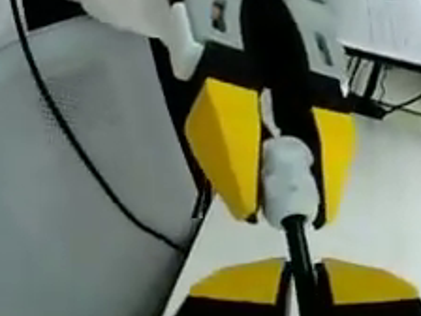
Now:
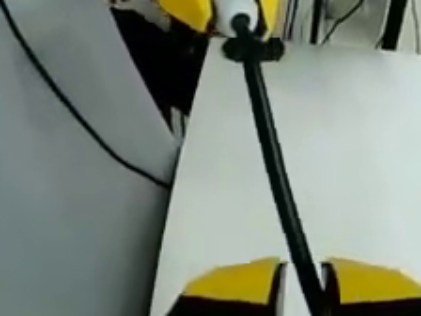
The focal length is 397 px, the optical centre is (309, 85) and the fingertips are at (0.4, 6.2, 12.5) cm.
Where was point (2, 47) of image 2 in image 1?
[23, 99]
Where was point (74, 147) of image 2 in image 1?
[87, 206]
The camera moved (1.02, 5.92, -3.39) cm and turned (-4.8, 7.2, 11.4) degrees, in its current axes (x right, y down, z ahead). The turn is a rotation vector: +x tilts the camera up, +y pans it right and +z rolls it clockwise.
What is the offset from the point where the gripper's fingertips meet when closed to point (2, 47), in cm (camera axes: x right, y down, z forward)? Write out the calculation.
Same point in image 1: (23, 99)
Lens distortion: too large to triangulate
Depth by eye ≈ 22.9 cm
Right of the camera ≈ -22.7 cm
Down from the camera ≈ -2.8 cm
Offset = (right, down, depth) - fingertips = (-22.7, -2.8, 22.9) - (0.4, 6.2, 12.5) = (-23.1, -9.0, 10.4) cm
Between the fingers? no
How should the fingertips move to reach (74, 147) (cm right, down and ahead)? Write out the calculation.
Same point in image 1: (87, 206)
Lens distortion: too large to triangulate
Depth by eye ≈ 29.3 cm
Right of the camera ≈ -20.0 cm
Down from the camera ≈ 5.3 cm
Offset = (right, down, depth) - fingertips = (-20.0, 5.3, 29.3) - (0.4, 6.2, 12.5) = (-20.4, -0.9, 16.8) cm
Between the fingers? no
